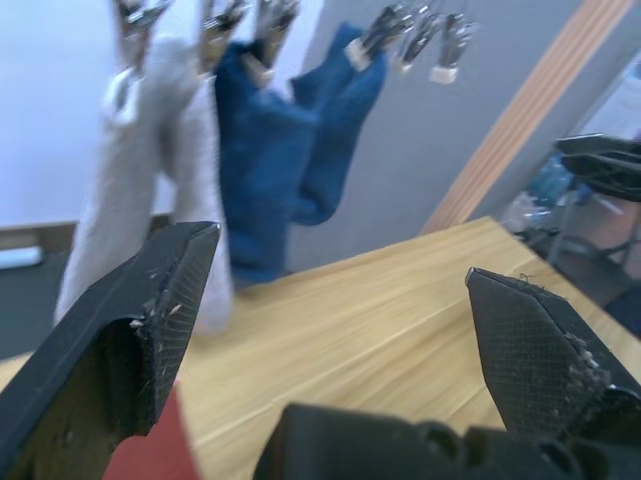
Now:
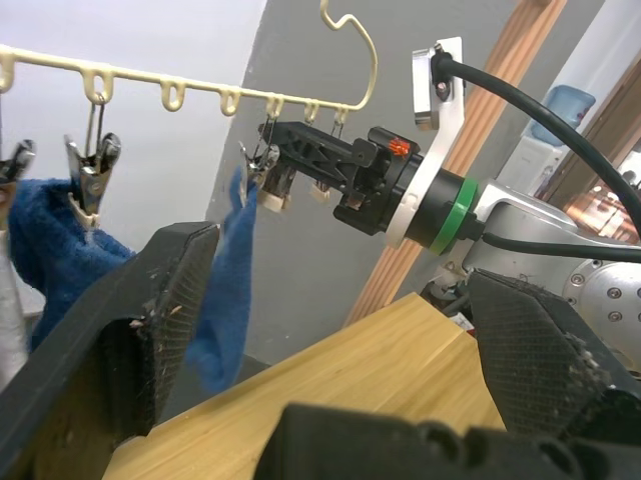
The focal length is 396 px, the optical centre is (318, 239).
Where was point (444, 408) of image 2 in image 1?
hidden
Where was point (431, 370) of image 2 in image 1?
hidden
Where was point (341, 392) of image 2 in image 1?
[413, 289]
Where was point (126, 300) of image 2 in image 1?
on the gripper
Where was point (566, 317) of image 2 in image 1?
on the gripper
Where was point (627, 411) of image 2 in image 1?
on the gripper
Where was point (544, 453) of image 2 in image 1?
on the gripper
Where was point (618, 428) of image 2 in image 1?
on the gripper
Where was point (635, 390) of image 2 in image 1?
on the gripper
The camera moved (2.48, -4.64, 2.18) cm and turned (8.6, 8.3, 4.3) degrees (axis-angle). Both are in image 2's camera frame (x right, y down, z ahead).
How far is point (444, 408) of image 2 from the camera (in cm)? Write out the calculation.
Same point in image 1: hidden, so can't triangulate
Estimated depth ~ 42.8 cm
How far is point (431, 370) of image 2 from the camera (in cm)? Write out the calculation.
Same point in image 1: hidden, so can't triangulate
Estimated depth ~ 47.7 cm
